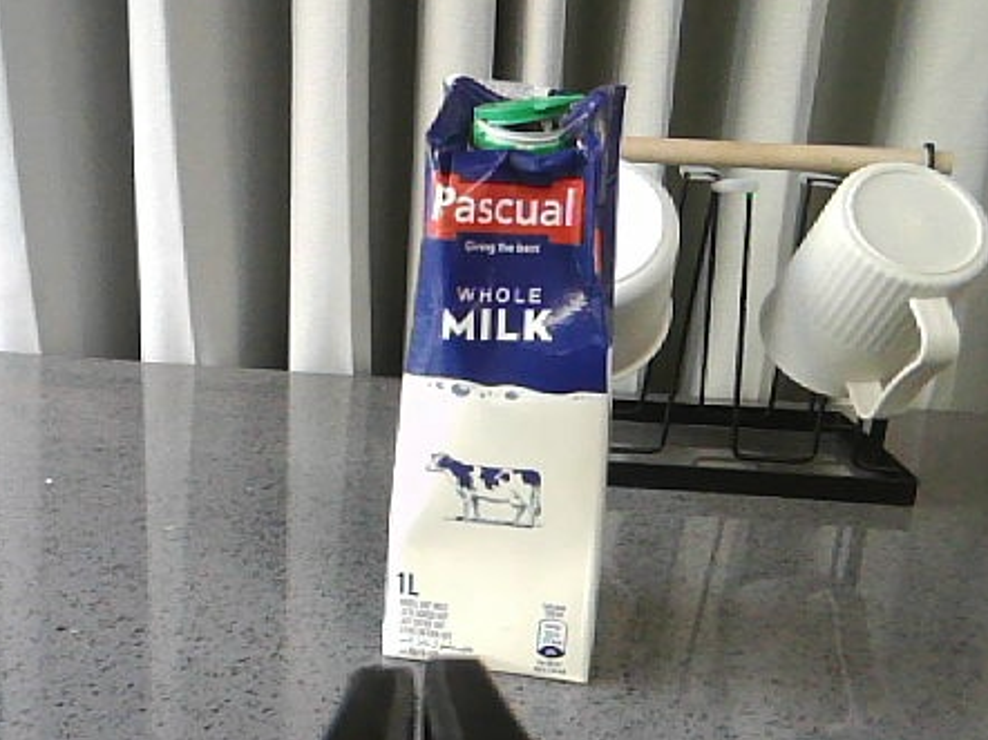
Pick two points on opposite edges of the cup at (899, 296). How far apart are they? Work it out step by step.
Actual size ≈ 8.4 cm
Edges: (805, 239), (958, 331)
Apparent size = sqrt((958 - 805)^2 + (331 - 239)^2) = 179 px
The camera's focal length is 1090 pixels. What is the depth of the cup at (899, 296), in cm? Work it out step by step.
Depth = focal length * actual size / apparent size = 1090 * 8.4 / 179 = 51.2 cm
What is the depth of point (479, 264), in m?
0.34
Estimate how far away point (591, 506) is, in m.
0.36
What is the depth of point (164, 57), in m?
0.71
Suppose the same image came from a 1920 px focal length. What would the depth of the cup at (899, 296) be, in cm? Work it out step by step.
Depth = focal length * actual size / apparent size = 1920 * 8.4 / 179 = 90.1 cm
